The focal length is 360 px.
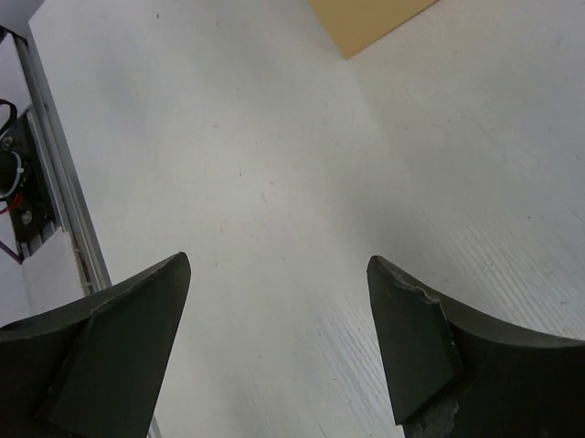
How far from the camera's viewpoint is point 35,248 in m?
0.479

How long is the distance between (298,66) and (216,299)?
0.773 ft

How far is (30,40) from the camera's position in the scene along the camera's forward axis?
1.967ft

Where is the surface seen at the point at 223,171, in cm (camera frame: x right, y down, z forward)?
(-7.0, -5.4, 35.9)

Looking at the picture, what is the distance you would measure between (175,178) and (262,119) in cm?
11.6

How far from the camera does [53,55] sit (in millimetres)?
546

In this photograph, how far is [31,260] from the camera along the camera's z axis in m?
0.477

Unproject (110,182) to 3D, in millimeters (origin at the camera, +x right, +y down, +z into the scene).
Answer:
(-223, -52, 435)

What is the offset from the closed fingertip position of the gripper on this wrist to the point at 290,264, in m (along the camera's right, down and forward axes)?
(0.004, 0.018, 0.160)

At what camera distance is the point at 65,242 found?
1.474ft

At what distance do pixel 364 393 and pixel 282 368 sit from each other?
0.069 meters

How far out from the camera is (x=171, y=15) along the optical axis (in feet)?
1.437

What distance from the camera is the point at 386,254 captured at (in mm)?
275

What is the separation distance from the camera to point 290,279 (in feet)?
1.006

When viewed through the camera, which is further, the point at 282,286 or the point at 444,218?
the point at 282,286

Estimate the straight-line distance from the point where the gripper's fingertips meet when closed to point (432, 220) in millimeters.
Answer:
160

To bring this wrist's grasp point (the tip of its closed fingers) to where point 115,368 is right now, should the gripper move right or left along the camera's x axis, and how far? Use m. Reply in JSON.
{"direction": "left", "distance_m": 0.038}

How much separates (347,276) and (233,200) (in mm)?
135

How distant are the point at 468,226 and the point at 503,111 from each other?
3.44 inches

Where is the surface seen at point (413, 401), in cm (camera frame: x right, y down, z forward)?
(3.3, 4.8, 9.6)

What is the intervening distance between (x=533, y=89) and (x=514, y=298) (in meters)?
0.147

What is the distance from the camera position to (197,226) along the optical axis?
14.22 inches

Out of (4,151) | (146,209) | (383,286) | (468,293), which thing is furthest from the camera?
(4,151)

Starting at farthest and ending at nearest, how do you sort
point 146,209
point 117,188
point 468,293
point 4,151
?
point 4,151
point 117,188
point 146,209
point 468,293

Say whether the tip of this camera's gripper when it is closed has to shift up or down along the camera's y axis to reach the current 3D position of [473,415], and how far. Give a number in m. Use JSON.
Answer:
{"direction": "down", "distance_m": 0.020}

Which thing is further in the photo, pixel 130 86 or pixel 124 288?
pixel 130 86

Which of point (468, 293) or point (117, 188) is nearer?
point (468, 293)
